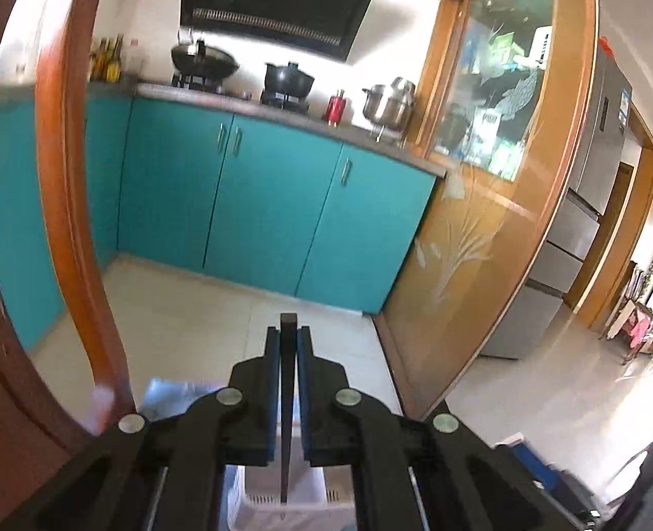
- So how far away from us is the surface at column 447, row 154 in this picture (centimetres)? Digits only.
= 121.7
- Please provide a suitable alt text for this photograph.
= A wrist-level view of a dark gripper above a white plastic basket, with a kitchen in the background.
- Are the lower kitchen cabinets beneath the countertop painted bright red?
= No, the lower kitchen cabinets are teal.
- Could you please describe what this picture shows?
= The picture shows a black gripper in the foreground of a home kitchen, with cookware on the counter, a wood-framed glass partition and a tall grey refrigerator to the right.
